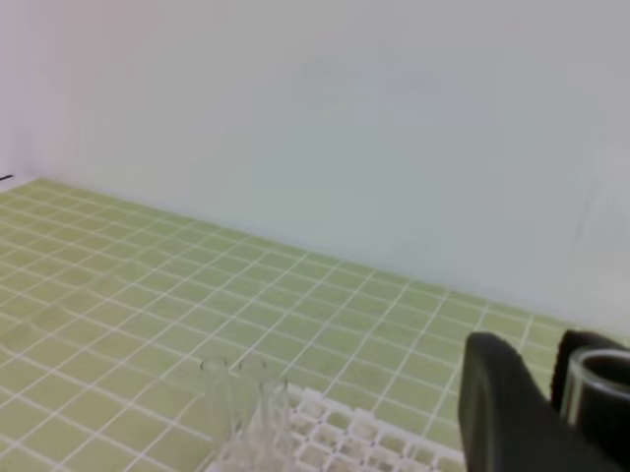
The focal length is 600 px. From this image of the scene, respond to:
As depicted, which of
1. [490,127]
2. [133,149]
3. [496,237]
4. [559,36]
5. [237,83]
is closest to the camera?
[559,36]

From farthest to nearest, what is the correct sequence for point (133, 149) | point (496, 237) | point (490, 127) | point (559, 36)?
point (133, 149), point (496, 237), point (490, 127), point (559, 36)

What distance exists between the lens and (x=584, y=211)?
2.017ft

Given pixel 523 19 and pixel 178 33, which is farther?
pixel 178 33

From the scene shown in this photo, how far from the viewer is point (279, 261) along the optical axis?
76.6 centimetres

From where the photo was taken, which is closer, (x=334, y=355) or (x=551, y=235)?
(x=334, y=355)

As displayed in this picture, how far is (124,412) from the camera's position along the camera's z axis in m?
0.511

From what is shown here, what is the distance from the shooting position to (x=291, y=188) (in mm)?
780

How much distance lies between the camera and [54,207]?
2.915 ft

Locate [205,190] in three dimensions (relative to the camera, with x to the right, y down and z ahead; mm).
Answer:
(-141, -89, 850)

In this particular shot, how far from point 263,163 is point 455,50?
283 millimetres

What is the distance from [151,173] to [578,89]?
58.0 centimetres

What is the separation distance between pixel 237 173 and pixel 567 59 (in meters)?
0.423

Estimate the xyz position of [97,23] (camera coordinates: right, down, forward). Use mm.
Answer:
(-280, -311, 818)

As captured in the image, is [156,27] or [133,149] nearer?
[156,27]

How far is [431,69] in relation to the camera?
0.636m

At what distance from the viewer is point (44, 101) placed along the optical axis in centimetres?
92.9

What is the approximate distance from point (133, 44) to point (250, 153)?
0.216 m

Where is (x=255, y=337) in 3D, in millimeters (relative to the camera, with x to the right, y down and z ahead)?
(-51, 87, 614)

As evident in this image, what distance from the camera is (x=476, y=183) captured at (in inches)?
26.03

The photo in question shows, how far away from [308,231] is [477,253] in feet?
0.730

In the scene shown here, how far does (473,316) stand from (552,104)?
23.8 centimetres

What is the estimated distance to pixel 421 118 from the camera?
2.172 feet
